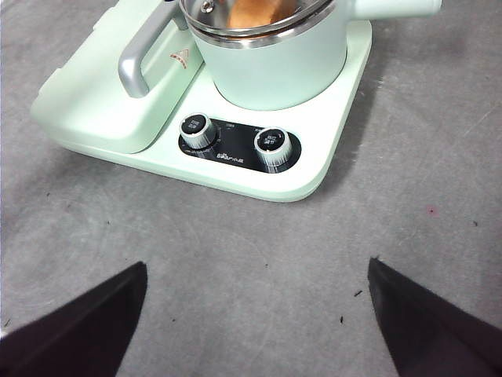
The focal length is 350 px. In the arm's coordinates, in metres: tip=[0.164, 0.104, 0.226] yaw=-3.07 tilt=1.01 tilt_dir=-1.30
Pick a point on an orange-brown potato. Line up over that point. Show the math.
Orange-brown potato: at (251, 12)
Going straight down, the gripper lands at: (330, 365)
Error right in the image ≈ -0.026 m
Error up in the image ≈ 0.273 m
Image right, in the arm's axes = (cos(yaw), sin(yaw)) = (cos(-3.07), sin(-3.07)) = (-0.997, -0.072)
Image up, in the arm's axes = (-sin(yaw), cos(yaw)) = (0.072, -0.997)
Move = error right × image right + error up × image up = -0.026 × (-0.997, -0.072) + 0.273 × (0.072, -0.997) = (0.046, -0.270) m
Goal = tip + move = (0.164, 0.104) + (0.046, -0.270) = (0.210, -0.166) m
Length of the move = √(0.046² + (-0.270)²) = 0.274 m
Lined up before moving (within 0.02 m)? 0.274 ≥ 0.02, so no
